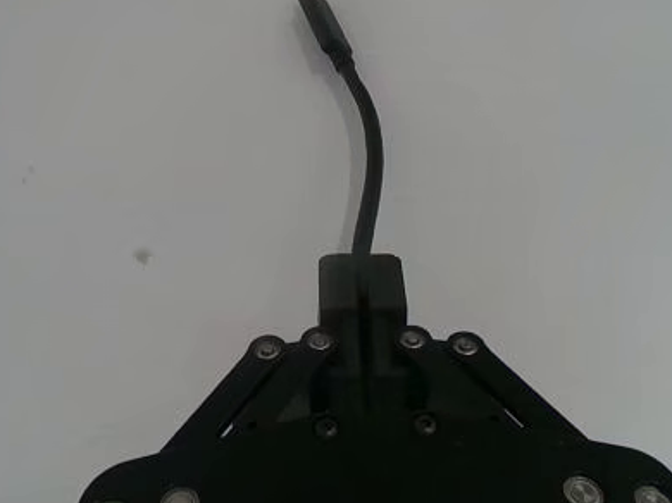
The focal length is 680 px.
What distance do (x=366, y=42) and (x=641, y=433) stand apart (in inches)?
6.07

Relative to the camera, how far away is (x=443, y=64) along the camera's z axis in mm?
227

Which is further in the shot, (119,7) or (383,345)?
(119,7)

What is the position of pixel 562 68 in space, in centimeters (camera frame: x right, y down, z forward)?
(7.3, -5.9, 21.5)

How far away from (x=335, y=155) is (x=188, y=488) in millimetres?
138

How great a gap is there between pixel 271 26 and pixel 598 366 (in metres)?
0.170

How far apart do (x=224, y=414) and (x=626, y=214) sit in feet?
0.403

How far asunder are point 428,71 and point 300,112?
0.046m

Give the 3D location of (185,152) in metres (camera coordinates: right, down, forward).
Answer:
(-0.054, -0.036, 0.241)

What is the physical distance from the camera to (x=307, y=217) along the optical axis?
0.714 ft

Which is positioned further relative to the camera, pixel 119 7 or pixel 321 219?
pixel 119 7

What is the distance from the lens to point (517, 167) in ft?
0.666

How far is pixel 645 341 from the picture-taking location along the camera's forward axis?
0.172 meters

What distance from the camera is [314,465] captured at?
11.1 cm

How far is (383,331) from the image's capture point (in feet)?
0.523

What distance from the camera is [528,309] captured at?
0.605ft

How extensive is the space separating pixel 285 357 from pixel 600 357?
0.269ft

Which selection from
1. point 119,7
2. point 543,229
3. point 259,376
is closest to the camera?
point 259,376

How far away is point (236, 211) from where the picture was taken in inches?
8.87

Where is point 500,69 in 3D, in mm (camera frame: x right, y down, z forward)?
(54, -60, 220)

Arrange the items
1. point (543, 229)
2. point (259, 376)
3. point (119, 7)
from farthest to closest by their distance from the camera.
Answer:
point (119, 7) → point (543, 229) → point (259, 376)

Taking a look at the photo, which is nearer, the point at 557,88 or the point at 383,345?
the point at 383,345

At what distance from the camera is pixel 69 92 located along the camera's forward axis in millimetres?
271
